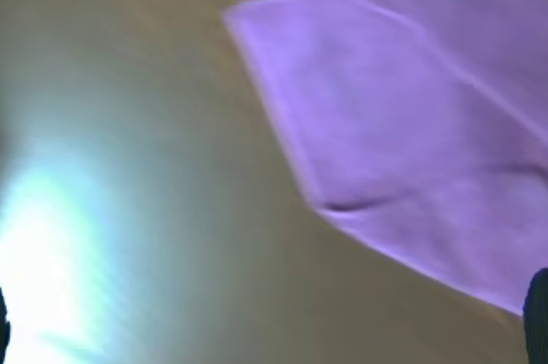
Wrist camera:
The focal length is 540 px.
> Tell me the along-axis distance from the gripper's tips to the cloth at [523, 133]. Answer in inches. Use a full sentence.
The approach-axis offset between the TCP and the cloth at [523, 133] is 9 in.
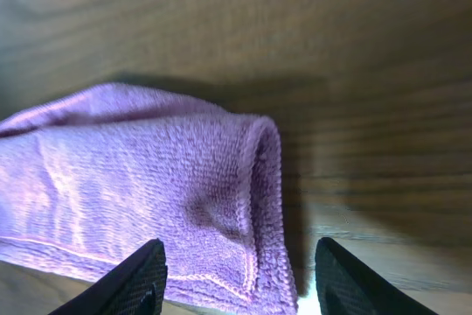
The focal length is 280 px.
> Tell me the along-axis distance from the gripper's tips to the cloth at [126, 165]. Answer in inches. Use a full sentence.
The approach-axis offset between the TCP and the cloth is 2 in.
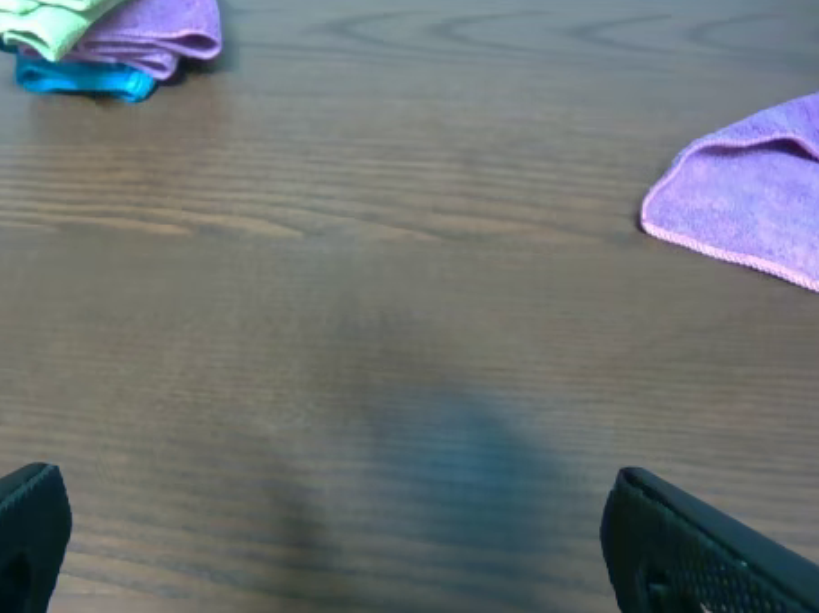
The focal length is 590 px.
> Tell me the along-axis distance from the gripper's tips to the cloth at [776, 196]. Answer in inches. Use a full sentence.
The approach-axis offset between the TCP and the cloth at [776, 196] is 10 in.
